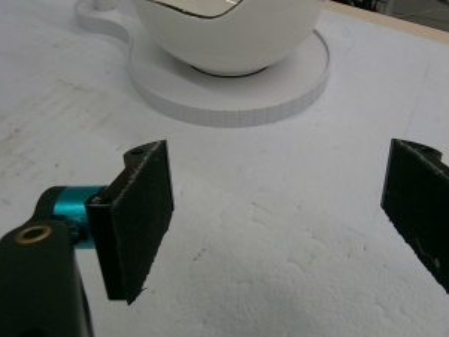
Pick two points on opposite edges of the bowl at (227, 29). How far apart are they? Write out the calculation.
True size ≈ 10.0 cm
Opposite edges: (154, 38), (303, 38)
Size in the image = 303 - 154 = 149 px
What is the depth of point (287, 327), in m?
0.143
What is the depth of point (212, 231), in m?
0.173
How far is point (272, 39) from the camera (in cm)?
20.5
